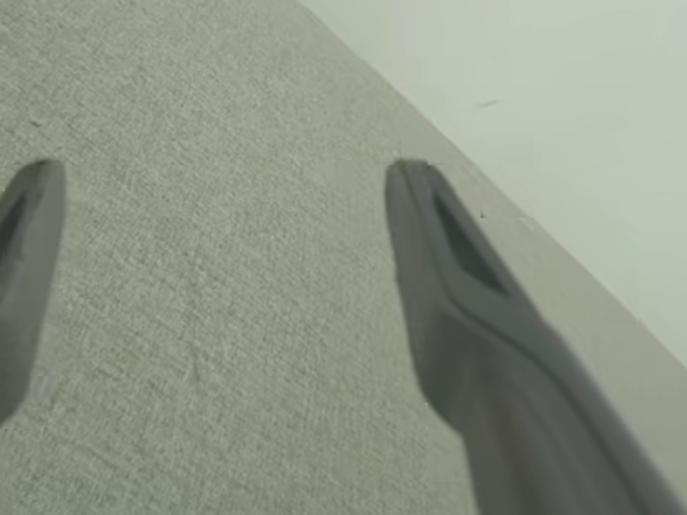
Of pixel (468, 35) and pixel (641, 390), the one nearer the lens is pixel (641, 390).
The camera depth at pixel (316, 111) is 359 mm.
The nearer to the camera, of pixel (440, 444) and pixel (390, 111), is pixel (440, 444).
The distance between the lens and pixel (99, 279) is 215 mm.
Between pixel (222, 60) and pixel (390, 111), the distance is 144 mm.
The distance from pixel (99, 279) to pixel (468, 35) is 471 mm.
The vector from pixel (316, 111) to pixel (440, 444) has a length of 146 mm.
